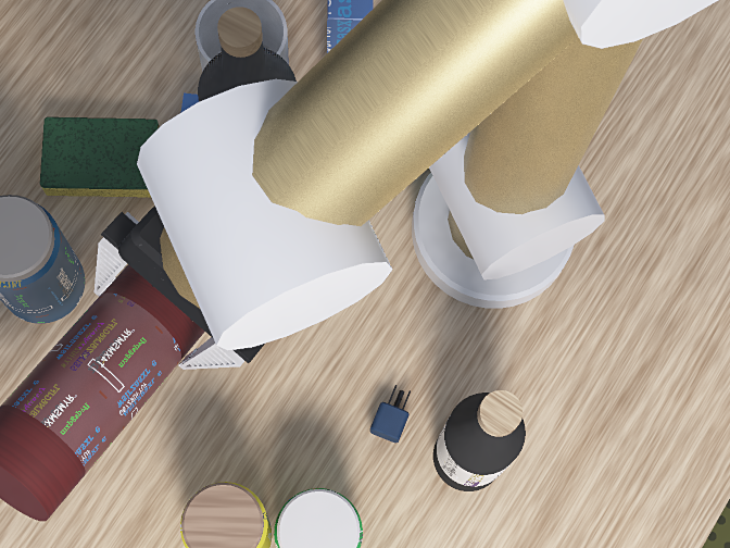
### How far is the bottle seen at (479,440) from where the picture was taken in m?
1.035 meters

### Can you estimate how far the sponge seen at (93,156) is from the jar seen at (24,259) in m?
0.177 meters

### distance camera the plug seen at (390,419)
Report lengths in m.
1.189 meters

### Pixel (217,315) closer than 1.7 meters to the lens? (Y/N)
Y

### Report the depth value at the jar seen at (24,259). Report lengths in m.
1.089 meters

